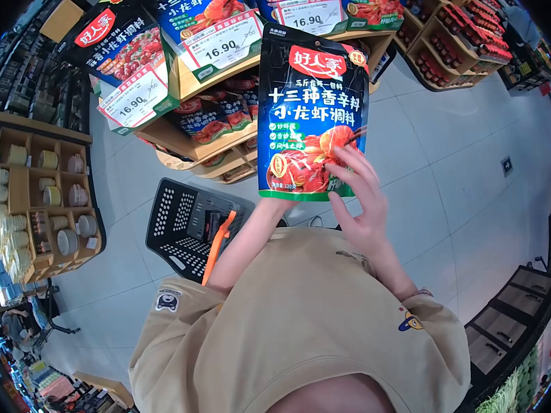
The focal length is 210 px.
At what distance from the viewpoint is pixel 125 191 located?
156.4 cm

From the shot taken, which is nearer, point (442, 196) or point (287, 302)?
point (287, 302)

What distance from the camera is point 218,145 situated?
0.758 metres

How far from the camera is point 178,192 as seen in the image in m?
1.128

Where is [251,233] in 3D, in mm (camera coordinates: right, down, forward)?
(-41, 47, 362)

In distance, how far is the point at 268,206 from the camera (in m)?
0.360

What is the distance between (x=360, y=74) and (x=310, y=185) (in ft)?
0.690

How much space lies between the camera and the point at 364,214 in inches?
9.19

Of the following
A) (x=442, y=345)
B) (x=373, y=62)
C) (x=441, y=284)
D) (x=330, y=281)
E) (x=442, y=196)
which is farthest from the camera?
(x=441, y=284)

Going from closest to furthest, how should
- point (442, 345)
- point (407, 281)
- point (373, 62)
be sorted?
point (442, 345) → point (407, 281) → point (373, 62)

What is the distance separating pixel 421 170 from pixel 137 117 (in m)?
1.884

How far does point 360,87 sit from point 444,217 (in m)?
1.743

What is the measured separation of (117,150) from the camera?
5.248 feet

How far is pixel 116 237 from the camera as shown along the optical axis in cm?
157.3

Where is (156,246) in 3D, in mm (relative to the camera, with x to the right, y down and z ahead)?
(-641, 212, 1001)

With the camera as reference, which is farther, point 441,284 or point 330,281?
point 441,284

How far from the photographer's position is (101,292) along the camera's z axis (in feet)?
5.469

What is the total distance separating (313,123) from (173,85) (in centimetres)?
30.9

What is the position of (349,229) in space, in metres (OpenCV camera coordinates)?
(0.090, 0.027, 0.245)

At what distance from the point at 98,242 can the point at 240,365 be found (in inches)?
87.56

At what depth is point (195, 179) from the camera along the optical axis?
1.526 m

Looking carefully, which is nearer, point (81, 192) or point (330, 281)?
point (330, 281)

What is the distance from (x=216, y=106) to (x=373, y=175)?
51.0cm
